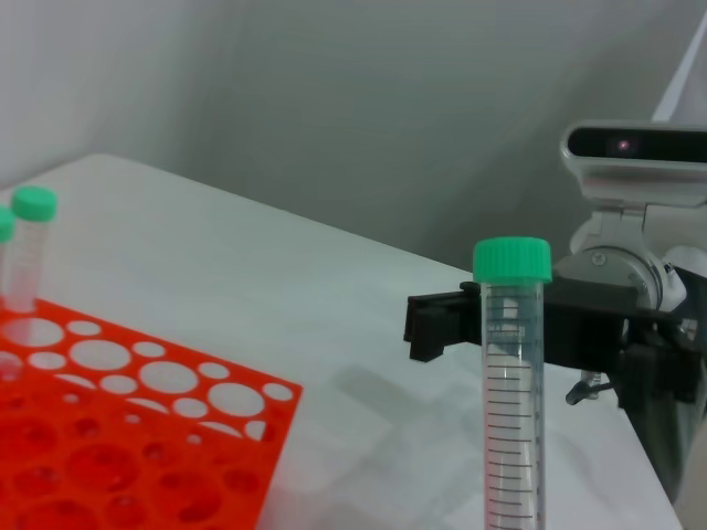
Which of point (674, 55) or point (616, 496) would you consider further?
point (674, 55)

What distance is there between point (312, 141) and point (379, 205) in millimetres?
135

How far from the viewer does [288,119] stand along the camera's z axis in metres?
0.958

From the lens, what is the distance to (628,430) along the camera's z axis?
1.793ft

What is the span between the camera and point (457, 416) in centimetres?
49.4

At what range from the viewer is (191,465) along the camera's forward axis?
305 millimetres

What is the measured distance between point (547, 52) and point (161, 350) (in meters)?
0.715

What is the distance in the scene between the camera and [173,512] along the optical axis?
0.282 m

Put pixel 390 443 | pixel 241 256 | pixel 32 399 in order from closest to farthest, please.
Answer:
pixel 32 399, pixel 390 443, pixel 241 256

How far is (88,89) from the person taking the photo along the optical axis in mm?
678

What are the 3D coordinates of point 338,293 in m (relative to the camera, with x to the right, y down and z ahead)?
(-0.007, 0.023, 0.617)

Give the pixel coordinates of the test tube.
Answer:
[512, 398]

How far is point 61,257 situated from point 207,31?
487 mm

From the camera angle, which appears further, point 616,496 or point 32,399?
point 616,496

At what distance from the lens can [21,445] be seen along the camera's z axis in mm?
291

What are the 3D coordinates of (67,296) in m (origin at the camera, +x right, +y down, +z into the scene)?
(-0.196, 0.020, 0.479)

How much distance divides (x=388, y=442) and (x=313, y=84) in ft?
2.038

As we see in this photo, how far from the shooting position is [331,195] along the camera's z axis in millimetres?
994
